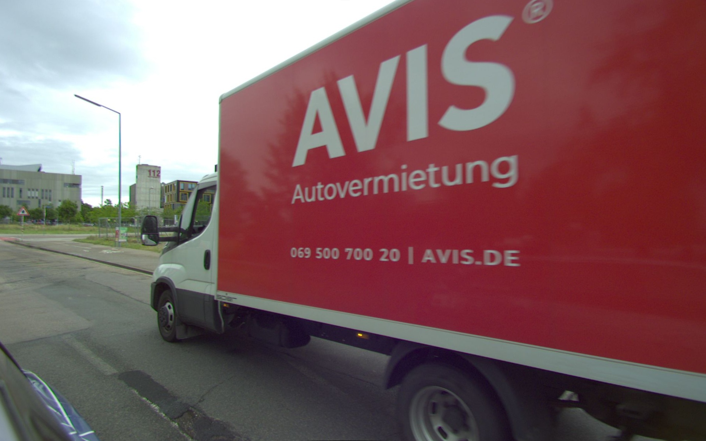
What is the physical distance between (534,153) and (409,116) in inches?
31.2

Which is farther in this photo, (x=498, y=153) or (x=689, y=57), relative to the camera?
(x=498, y=153)

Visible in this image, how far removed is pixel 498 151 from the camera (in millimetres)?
1920

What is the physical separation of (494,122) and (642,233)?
820 mm

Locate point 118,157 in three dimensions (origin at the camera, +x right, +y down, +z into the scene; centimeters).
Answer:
(-1445, -378, 2320)

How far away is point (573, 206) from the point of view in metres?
1.68

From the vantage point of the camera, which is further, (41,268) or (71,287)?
(41,268)

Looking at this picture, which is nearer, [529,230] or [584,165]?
[584,165]

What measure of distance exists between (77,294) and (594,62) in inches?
391

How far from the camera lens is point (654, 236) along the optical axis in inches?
58.2

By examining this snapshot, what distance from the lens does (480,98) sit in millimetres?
1993

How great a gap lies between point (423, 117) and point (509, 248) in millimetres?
912

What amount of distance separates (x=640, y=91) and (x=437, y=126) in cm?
95

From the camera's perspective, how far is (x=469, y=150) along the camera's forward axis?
80.2 inches

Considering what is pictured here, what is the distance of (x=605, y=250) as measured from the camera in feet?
5.18

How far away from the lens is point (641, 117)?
1523mm

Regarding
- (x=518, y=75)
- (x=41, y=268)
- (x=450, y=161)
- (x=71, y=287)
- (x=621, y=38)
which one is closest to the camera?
(x=621, y=38)

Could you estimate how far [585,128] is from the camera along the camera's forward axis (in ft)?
5.45

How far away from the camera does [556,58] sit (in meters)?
1.75

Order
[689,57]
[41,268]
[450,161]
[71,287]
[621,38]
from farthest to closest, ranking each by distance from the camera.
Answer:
[41,268] → [71,287] → [450,161] → [621,38] → [689,57]

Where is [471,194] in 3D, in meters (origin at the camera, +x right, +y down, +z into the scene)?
(0.68, -0.13, 2.00)

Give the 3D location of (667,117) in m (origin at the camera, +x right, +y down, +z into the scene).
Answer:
(1.28, -0.40, 1.47)

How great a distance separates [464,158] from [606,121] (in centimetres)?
66
